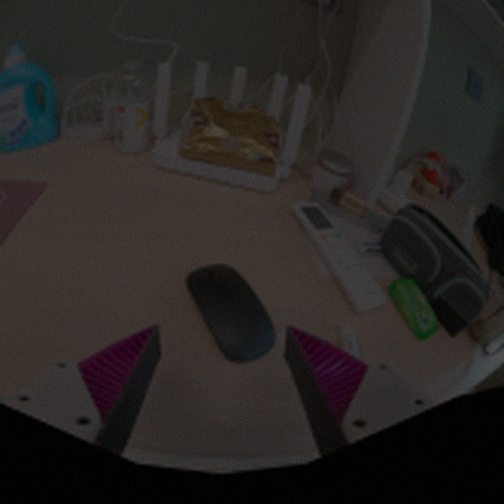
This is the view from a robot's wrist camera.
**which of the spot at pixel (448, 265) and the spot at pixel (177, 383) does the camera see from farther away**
The spot at pixel (448, 265) lies farther out.

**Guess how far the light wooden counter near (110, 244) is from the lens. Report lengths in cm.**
Approximately 29.0 cm.

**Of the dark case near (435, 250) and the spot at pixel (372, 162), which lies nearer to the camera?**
The dark case near (435, 250), by the look of it.

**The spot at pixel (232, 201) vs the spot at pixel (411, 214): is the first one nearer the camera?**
no

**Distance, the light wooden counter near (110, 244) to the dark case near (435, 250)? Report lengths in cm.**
I get 41.2 cm.

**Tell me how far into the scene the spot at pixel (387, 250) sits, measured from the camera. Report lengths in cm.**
35.9 cm from the camera.

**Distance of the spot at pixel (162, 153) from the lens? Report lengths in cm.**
It's roughly 40.6 cm from the lens.

